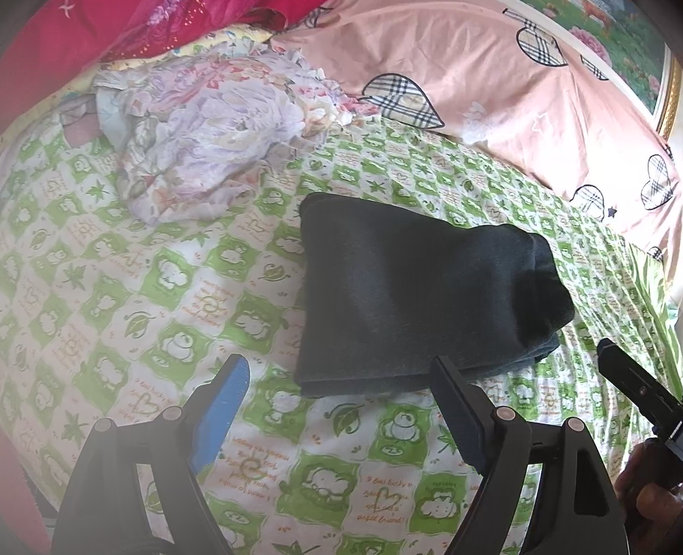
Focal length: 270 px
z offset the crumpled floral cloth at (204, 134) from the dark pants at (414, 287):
7 centimetres
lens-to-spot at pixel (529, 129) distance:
40 centimetres
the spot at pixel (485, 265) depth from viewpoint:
19 centimetres
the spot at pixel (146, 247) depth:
19 centimetres
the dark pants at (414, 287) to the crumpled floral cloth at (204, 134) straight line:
27 centimetres
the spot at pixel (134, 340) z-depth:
15 centimetres
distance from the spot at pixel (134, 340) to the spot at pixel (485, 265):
27 centimetres
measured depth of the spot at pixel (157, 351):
15 centimetres
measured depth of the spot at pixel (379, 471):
13 centimetres
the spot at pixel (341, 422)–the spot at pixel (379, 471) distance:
4 centimetres
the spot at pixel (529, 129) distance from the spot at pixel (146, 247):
66 centimetres
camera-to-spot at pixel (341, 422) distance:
15 centimetres
